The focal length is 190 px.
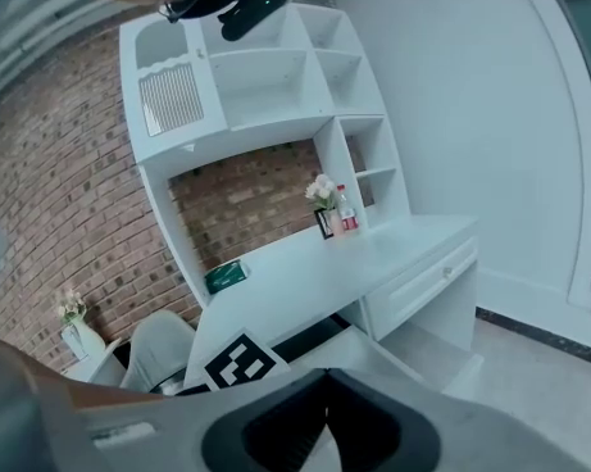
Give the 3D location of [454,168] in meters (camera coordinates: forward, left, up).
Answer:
(0.794, -0.804, 0.389)

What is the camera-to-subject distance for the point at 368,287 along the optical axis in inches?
14.92

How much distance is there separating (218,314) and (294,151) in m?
0.847

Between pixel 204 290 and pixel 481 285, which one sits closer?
pixel 204 290

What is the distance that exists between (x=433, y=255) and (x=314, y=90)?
807mm

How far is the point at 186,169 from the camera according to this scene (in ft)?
2.571

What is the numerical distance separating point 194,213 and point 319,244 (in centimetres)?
60.0

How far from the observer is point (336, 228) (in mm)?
936

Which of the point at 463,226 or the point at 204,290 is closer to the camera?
the point at 463,226

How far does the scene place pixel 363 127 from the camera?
892 mm

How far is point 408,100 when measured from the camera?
0.900m

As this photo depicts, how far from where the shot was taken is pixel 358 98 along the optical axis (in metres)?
0.874

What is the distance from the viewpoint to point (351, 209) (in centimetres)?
79.6

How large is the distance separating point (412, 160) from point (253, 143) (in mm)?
903

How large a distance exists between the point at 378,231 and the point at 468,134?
0.681m

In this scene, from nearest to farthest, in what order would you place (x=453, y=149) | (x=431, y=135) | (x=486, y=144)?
(x=486, y=144)
(x=453, y=149)
(x=431, y=135)

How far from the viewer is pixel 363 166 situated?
1.088 metres

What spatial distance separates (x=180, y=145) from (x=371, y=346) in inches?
30.53

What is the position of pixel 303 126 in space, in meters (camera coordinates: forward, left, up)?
(0.773, -0.021, 0.459)

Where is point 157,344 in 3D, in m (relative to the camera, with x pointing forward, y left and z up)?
(0.701, 0.640, -0.449)

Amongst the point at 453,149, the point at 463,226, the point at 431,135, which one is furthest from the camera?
the point at 431,135

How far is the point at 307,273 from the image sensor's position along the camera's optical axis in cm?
58.6
